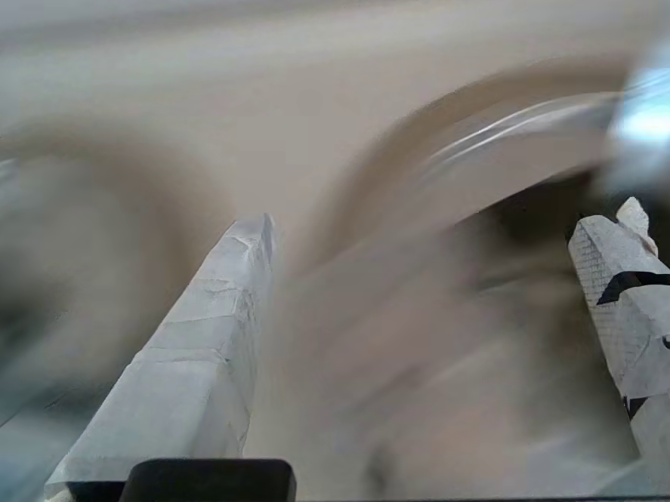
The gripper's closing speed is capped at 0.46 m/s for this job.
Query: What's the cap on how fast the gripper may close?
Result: The closing speed is capped at 0.46 m/s.
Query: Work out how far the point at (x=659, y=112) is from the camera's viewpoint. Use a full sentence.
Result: The point at (x=659, y=112) has a depth from the camera of 25.7 cm.
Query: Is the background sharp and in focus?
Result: No, it's very blurry.
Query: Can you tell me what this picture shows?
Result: Two gripper fingers wrapped in whitish material reach into a heavily blurred scene with a beige surface, a curved shiny edge and grey-brown shapes.
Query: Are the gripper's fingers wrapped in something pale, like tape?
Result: Yes, both fingers are covered in a whitish, tape-like wrapping.
